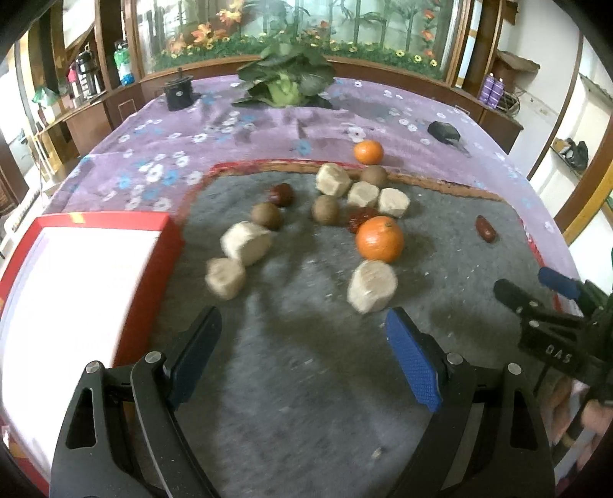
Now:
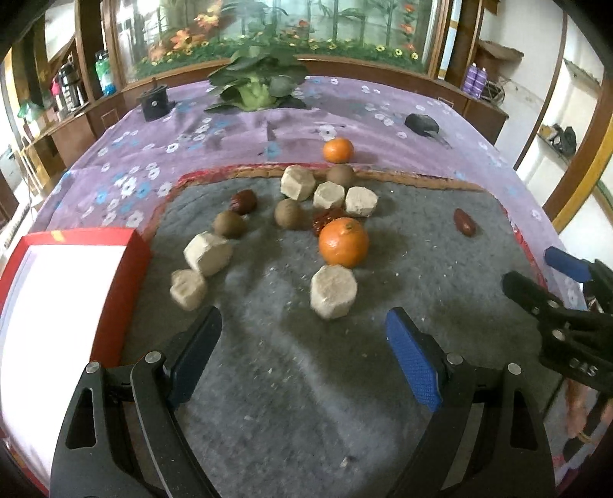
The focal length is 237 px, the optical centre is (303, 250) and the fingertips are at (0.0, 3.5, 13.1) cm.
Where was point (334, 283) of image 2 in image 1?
[375, 278]
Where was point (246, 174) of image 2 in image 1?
[280, 169]
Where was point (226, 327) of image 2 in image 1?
[264, 318]
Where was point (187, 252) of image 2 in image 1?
[224, 241]
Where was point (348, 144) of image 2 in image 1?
[379, 146]
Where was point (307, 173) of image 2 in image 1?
[343, 171]
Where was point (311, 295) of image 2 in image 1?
[350, 288]
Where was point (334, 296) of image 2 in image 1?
[376, 290]
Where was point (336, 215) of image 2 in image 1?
[372, 213]
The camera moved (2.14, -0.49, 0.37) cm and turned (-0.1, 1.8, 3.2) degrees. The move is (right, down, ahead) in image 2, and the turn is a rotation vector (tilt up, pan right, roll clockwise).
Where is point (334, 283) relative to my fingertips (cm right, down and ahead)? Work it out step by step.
Match in image 1: (375, 278)
Lens distortion: too large to triangulate
Depth ≈ 13.1 cm
Right of the camera = (x − centre x) × depth ÷ focal length = (334 − 303) × 13.1 ÷ 237 = 1.7 cm
Down from the camera = (y − centre y) × depth ÷ focal length = (283 − 250) × 13.1 ÷ 237 = 1.8 cm
Offset = (right, down, depth) − fingertips = (1.7, 1.8, 13.1) − (0.0, 3.5, 13.1) = (1.7, -1.7, 0.0) cm
Would the fingertips close on that exact spot? maybe
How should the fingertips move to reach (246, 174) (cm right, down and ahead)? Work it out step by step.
Match in image 1: (280, 169)
Lens distortion: too large to triangulate
Depth ≈ 21.4 cm
Right of the camera ≈ -5.5 cm
Down from the camera ≈ -7.2 cm
Offset = (right, down, depth) − fingertips = (-5.5, -7.2, 21.4) − (0.0, 3.5, 13.1) = (-5.5, -10.7, 8.3) cm
Would the fingertips close on that exact spot? no
